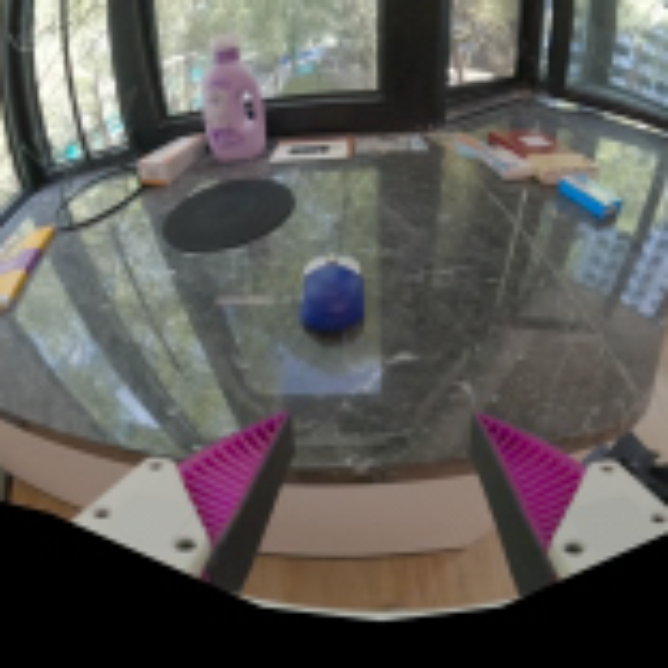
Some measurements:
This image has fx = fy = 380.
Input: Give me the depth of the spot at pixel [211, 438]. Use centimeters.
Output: 29.8 centimeters or so.
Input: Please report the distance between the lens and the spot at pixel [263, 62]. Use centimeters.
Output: Looks like 67.3 centimeters.
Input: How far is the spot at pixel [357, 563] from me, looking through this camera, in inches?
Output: I'd say 37.7 inches.
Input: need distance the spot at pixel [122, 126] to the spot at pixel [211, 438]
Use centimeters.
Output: Around 89.0 centimeters.
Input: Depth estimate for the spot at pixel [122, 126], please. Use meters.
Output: Close to 0.751 meters.
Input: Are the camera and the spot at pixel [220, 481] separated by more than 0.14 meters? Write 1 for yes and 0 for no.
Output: 0
